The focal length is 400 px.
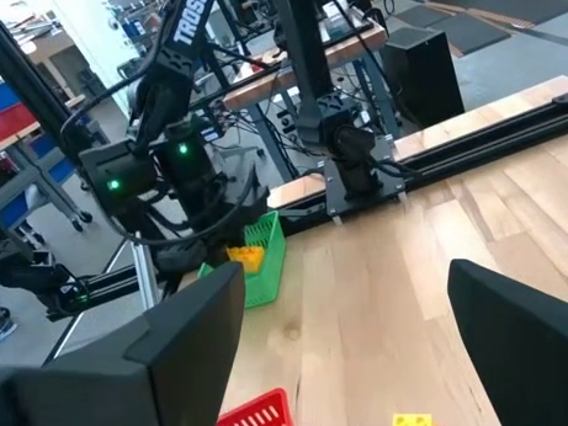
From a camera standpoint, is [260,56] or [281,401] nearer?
[281,401]

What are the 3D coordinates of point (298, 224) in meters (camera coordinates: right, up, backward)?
(0.026, -0.019, -0.655)

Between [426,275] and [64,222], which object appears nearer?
[426,275]

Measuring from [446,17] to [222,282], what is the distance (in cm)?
511.4

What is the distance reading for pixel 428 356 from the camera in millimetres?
373

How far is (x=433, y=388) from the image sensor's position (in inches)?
13.64

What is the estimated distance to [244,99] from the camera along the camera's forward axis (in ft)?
6.00

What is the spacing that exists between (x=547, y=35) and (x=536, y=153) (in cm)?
315.2

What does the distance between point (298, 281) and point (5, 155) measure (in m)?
3.81

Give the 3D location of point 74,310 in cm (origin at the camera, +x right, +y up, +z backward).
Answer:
(-39.1, -18.3, -77.7)

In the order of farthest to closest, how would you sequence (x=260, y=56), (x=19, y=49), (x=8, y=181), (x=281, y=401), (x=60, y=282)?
(x=8, y=181)
(x=260, y=56)
(x=60, y=282)
(x=19, y=49)
(x=281, y=401)

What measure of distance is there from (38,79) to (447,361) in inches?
24.20

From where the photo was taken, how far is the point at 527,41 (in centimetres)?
295.5

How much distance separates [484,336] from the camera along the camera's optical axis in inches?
3.38

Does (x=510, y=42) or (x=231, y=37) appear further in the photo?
(x=510, y=42)

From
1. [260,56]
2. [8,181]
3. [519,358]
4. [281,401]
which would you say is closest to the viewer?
[519,358]

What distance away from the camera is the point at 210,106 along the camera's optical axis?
1938 mm

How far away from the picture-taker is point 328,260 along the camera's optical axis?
56.3cm

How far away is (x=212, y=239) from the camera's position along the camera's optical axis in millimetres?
495

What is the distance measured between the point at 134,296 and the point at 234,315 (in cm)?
71.7

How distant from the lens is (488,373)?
0.278ft

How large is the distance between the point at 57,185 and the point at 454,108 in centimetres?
333.8

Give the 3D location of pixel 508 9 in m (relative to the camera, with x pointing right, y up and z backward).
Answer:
(2.262, 2.059, -3.786)
